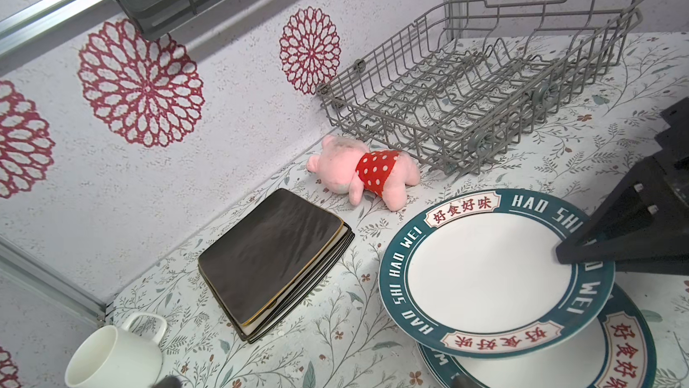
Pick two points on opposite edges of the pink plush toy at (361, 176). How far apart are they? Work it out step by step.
Physical size ≈ 9.6 cm
Endpoints: (354, 205), (369, 149)
Size in the image = √((369 - 354)² + (205 - 149)²) = 58 px
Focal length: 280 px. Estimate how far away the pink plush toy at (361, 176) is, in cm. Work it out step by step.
Depth = focal length × physical size / size in the image = 280 × 9.6 / 58 = 46.3 cm
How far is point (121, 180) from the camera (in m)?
0.587
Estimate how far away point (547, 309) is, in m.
0.211
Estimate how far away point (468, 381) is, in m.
0.085
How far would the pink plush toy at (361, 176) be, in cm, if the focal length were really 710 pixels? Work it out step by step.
Depth = focal length × physical size / size in the image = 710 × 9.6 / 58 = 117.5 cm
